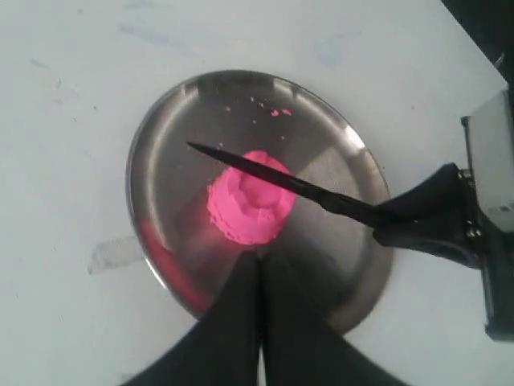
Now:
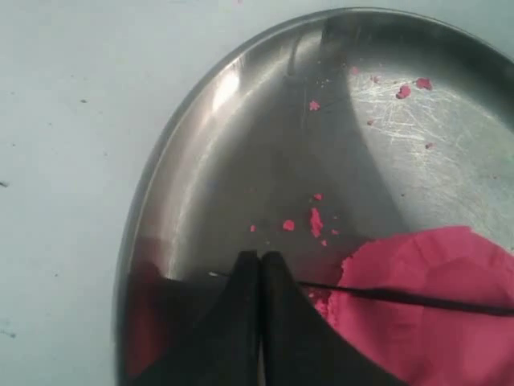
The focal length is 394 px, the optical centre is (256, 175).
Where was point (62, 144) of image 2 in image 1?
[119, 102]
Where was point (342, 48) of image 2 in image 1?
[248, 89]
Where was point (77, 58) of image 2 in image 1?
[130, 73]
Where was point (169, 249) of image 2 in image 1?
[153, 143]
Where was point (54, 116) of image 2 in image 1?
[118, 92]
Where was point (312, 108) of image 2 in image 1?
[227, 111]
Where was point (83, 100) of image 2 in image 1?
[130, 89]
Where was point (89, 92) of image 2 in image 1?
[133, 86]
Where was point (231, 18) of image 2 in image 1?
[199, 69]
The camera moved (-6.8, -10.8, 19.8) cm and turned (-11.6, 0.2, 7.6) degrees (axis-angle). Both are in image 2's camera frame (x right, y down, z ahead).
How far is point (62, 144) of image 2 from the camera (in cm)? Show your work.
Same point in image 1: (119, 102)
Lens distortion: small
Without the rotation = (119, 102) rotated by (11.6, -0.2, -7.6) degrees = (95, 36)
Disparity in y = 36 - 144 = -108 px
Pixels from centre = 36 - 175 = -139 px
Depth = (focal length · move down - pixels from centre · move ahead) / disparity = (394 · (-10.8) - (-139) · 19.8) / (-108) = (-4255.2 - (-2752.2)) / (-108) = -1503 / (-108) = 13.9 cm
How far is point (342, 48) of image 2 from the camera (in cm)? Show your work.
Same point in image 1: (248, 89)
Lens distortion: small
Without the rotation = (248, 89) rotated by (11.6, -0.2, -7.6) degrees = (228, 3)
Disparity in x = 228 - 342 = -114 px
Pixels from centre = 228 - 256 = -28 px
Depth = (focal length · move right - pixels from centre · move ahead) / disparity = (394 · (-6.8) - (-28) · 19.8) / (-114) = (-2679.2 - (-554.4)) / (-114) = -2124.8 / (-114) = 18.6 cm
